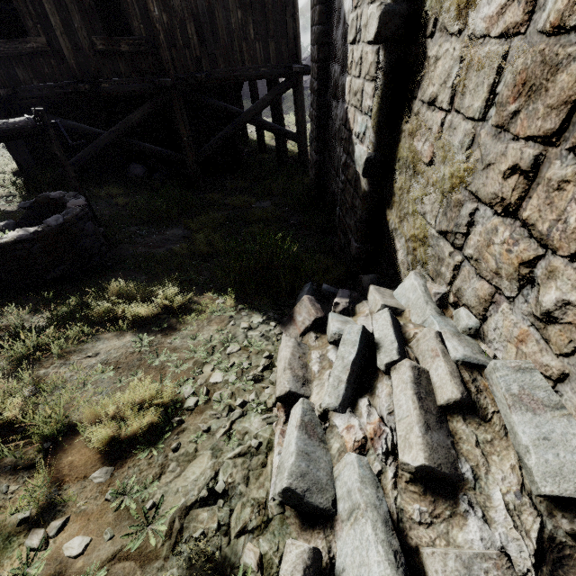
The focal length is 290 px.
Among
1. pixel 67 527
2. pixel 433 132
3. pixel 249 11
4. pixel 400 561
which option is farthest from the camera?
pixel 249 11

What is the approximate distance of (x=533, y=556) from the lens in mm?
1384

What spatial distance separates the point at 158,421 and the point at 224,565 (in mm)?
1077

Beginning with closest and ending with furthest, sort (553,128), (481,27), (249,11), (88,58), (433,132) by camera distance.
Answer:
1. (553,128)
2. (481,27)
3. (433,132)
4. (88,58)
5. (249,11)

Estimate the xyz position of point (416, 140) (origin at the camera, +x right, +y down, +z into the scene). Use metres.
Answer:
(1.34, -1.54, 3.02)

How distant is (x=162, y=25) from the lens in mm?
8188

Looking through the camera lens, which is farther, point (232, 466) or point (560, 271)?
point (232, 466)

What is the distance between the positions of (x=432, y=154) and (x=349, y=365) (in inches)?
84.4

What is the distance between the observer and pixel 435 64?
8.45ft

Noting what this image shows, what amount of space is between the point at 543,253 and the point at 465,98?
137cm

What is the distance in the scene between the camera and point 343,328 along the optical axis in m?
2.63

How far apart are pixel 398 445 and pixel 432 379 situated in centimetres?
55

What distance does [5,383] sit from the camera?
253 cm

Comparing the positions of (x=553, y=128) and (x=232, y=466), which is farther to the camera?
(x=232, y=466)

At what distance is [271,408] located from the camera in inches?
97.7

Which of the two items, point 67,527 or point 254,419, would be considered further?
point 254,419

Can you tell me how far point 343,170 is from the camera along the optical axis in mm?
4797

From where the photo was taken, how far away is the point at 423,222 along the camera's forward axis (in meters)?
2.94

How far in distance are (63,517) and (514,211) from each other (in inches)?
134

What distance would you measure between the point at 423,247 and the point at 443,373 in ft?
4.82

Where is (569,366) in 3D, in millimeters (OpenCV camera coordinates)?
(1573, 440, 1610)

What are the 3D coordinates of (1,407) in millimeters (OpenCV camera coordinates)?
(-2302, 958, 2312)

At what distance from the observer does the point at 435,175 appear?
266 cm
